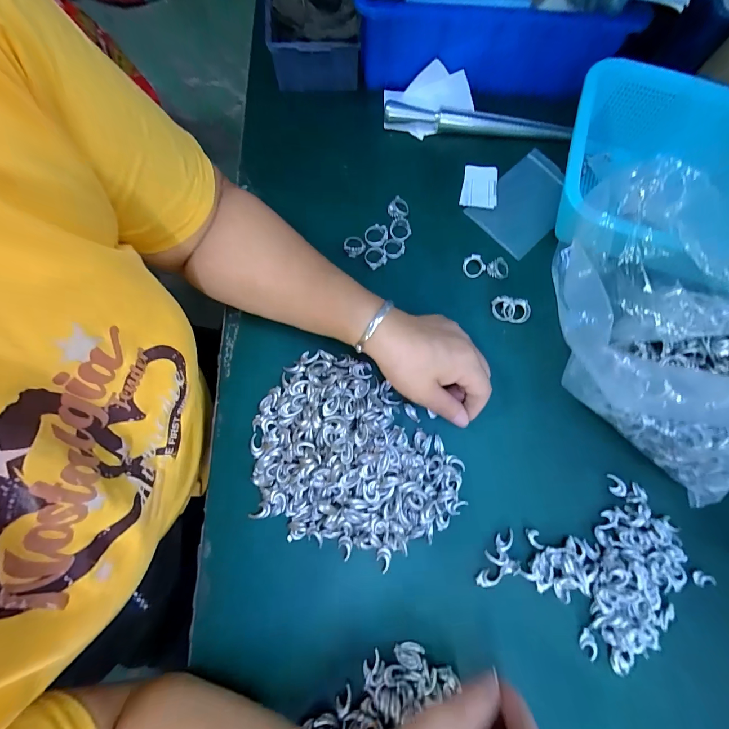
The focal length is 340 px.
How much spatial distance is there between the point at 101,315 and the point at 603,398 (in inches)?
14.18

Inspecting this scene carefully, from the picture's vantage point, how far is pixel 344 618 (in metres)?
0.284

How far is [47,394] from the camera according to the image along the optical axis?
0.175 metres

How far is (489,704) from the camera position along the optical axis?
0.211 meters

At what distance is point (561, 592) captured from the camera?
28.3 centimetres

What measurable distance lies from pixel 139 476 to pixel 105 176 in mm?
180

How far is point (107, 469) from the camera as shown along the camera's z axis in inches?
8.05

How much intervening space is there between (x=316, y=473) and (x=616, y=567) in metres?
0.262

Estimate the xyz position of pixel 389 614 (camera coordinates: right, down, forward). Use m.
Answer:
(0.021, 0.205, 0.283)

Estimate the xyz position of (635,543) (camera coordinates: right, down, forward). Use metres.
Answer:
(0.232, 0.154, 0.289)

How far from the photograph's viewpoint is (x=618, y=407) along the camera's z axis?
0.284 m

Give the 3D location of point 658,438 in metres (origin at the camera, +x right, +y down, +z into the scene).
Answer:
(0.242, 0.061, 0.275)

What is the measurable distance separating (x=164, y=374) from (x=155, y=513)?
10.0 centimetres

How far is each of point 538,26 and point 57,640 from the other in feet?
1.961

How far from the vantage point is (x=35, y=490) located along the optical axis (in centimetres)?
17.0

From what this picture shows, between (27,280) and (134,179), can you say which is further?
(134,179)

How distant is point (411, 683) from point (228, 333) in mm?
326

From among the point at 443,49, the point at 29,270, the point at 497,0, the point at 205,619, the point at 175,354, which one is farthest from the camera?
the point at 443,49

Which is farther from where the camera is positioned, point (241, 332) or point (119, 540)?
point (241, 332)

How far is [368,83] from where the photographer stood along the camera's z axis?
0.405 metres

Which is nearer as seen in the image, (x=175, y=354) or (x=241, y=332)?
(x=175, y=354)

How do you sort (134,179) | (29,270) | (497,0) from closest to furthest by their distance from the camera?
1. (29,270)
2. (134,179)
3. (497,0)

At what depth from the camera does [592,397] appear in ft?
0.950
